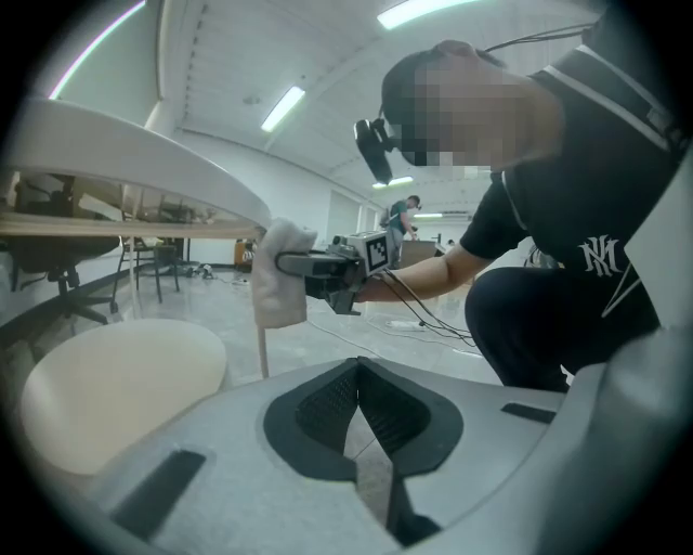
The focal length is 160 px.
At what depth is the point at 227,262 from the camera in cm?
304.1

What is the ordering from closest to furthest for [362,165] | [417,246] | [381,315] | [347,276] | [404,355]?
[347,276] → [404,355] → [381,315] → [417,246] → [362,165]

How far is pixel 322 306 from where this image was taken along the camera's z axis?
132.6cm

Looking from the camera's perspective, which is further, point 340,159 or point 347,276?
point 340,159

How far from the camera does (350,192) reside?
524.9 cm

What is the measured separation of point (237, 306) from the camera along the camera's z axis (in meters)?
1.038

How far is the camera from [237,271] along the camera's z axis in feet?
9.297

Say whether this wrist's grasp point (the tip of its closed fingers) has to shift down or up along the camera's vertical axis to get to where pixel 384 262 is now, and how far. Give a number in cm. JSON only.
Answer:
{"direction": "up", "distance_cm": 7.8}

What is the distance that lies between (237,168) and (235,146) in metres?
0.525

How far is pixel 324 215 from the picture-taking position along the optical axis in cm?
467.1

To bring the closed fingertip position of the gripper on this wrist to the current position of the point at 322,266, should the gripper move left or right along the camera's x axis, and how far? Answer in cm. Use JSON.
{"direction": "left", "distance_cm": 5.5}

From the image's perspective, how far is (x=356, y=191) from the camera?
17.233ft

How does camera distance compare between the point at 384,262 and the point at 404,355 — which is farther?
the point at 404,355

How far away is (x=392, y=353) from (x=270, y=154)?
15.104ft

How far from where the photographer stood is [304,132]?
267.5cm

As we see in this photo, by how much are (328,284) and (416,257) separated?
2.040 metres

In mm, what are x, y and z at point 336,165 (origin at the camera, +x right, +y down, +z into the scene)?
(-472, -3044, 3984)

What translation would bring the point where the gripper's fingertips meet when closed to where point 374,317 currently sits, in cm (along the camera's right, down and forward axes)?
(14.7, 25.5, 108.4)

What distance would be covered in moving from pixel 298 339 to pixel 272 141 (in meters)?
3.969

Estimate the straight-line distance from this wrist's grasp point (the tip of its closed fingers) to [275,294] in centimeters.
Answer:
16.4

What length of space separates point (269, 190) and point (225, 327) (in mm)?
3758

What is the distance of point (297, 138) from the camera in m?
2.843

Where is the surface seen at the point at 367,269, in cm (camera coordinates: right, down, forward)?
(2.5, -1.1, 28.2)

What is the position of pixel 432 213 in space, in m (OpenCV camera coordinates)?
(3.095, -2.461, 5.803)

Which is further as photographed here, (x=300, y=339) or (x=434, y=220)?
(x=434, y=220)

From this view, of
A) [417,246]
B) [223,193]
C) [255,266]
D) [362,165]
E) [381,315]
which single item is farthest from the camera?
[362,165]

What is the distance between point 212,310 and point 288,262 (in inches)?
43.61
